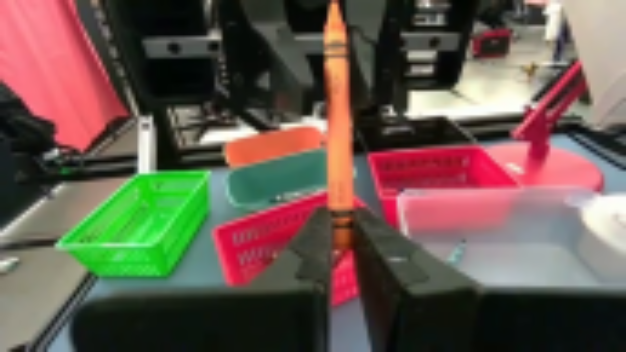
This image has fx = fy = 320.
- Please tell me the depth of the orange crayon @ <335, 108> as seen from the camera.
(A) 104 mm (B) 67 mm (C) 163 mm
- (A) 104 mm
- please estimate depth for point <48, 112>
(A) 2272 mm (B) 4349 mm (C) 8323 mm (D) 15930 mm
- (A) 2272 mm
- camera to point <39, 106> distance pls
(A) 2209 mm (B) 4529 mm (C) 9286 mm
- (A) 2209 mm
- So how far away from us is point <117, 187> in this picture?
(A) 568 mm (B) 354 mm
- (A) 568 mm
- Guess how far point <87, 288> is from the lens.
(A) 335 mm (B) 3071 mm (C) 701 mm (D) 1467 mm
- (A) 335 mm
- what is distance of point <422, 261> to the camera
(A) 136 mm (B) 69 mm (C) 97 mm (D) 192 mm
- (B) 69 mm
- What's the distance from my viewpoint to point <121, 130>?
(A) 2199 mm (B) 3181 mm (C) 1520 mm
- (B) 3181 mm
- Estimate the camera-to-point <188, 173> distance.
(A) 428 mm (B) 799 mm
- (A) 428 mm
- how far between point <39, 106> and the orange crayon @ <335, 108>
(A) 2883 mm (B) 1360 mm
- (A) 2883 mm
